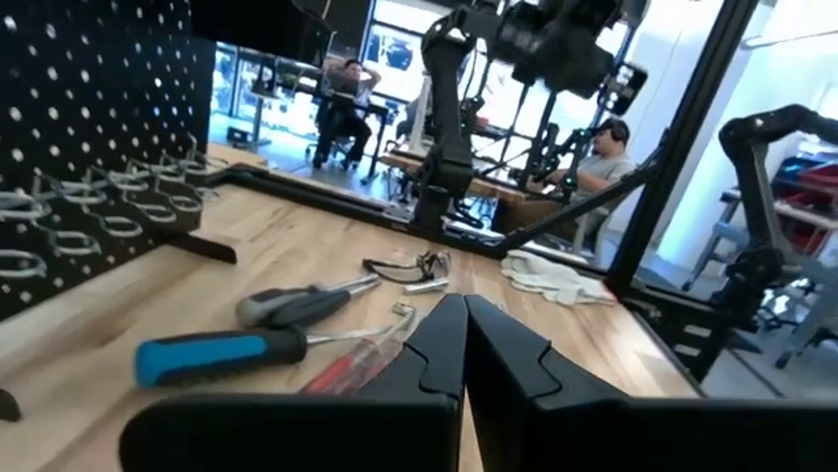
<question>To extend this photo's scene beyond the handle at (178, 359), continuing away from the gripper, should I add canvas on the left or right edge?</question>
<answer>Left.</answer>
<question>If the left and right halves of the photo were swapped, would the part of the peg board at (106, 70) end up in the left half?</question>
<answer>No.</answer>
